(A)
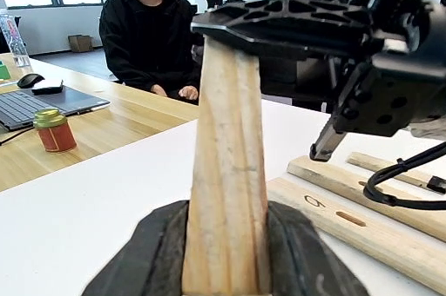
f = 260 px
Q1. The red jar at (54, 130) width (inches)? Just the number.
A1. 2.1

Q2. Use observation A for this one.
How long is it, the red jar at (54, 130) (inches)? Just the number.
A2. 3.1

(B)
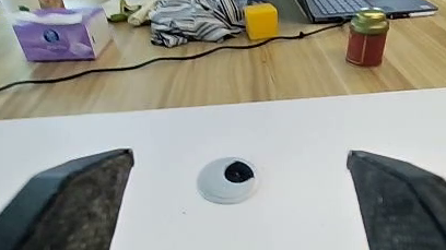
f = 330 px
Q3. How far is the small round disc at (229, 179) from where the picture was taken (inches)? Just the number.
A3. 12.4

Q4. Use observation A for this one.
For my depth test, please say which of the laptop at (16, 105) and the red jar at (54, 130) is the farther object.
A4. laptop

